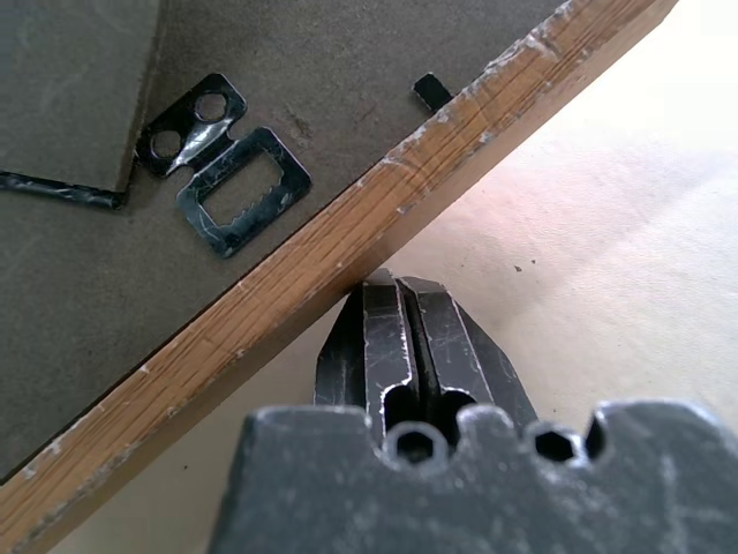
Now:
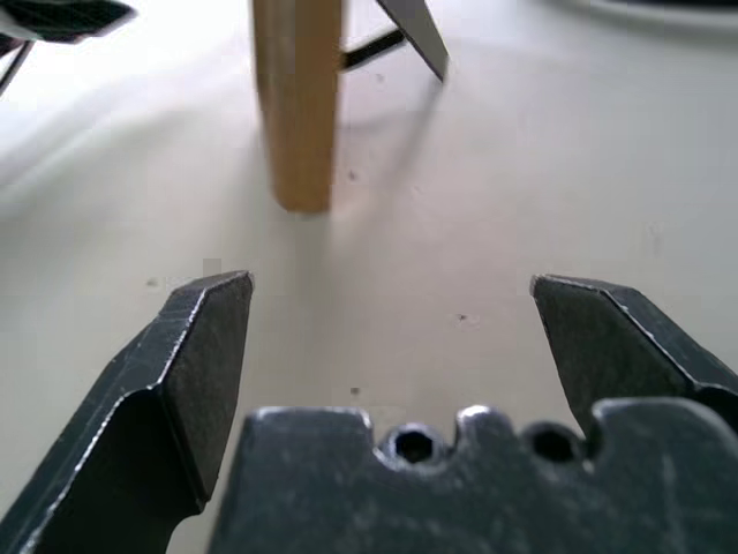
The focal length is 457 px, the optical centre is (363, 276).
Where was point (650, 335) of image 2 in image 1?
on the gripper
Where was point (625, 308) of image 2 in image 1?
on the gripper
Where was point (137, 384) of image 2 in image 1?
on the gripper
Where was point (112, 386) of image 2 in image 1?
on the gripper
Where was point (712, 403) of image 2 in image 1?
on the gripper
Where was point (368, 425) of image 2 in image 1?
on the gripper
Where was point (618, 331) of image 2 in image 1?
on the gripper
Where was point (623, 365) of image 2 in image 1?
on the gripper
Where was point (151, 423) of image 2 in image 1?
on the gripper
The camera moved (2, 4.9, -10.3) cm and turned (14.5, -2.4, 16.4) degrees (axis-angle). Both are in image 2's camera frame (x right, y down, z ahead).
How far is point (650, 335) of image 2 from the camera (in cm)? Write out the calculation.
Same point in image 1: it moves with the camera, so can't triangulate
Estimated depth ≈ 6.7 cm
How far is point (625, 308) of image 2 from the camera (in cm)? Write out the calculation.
Same point in image 1: it moves with the camera, so can't triangulate
Estimated depth ≈ 7.3 cm
